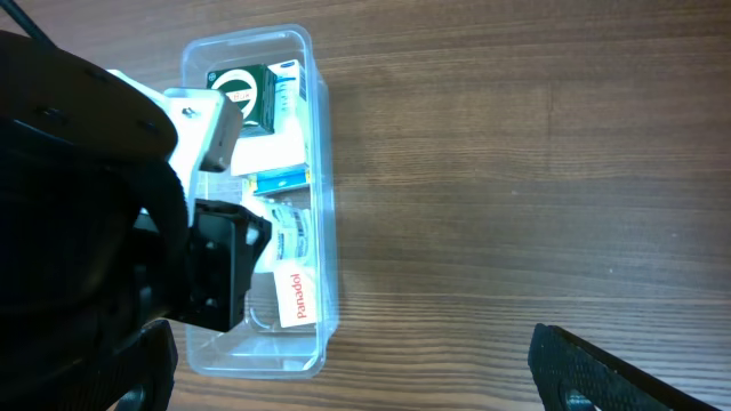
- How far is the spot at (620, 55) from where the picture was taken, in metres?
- 0.380 metres.
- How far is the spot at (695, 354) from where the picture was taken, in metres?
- 0.350 metres.
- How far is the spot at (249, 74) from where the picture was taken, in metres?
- 0.344 metres.
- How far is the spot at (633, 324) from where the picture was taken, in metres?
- 0.361 metres.
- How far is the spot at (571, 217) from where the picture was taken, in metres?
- 0.378 metres.
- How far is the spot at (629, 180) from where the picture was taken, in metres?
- 0.370 metres.
